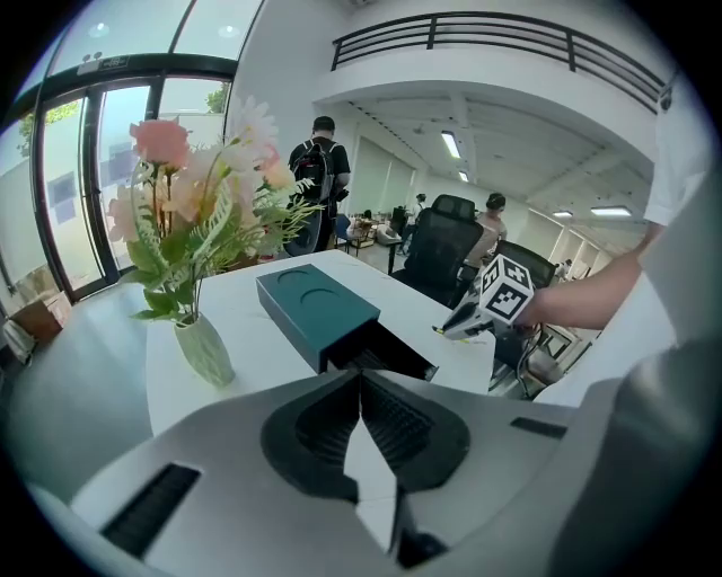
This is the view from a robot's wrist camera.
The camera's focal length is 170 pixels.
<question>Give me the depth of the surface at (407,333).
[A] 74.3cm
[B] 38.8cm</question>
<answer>B</answer>
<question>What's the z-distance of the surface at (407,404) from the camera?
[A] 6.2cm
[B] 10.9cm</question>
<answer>A</answer>
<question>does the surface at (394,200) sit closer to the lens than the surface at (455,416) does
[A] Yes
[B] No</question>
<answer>B</answer>
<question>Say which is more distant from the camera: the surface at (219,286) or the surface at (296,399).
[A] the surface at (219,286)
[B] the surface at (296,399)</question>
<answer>A</answer>
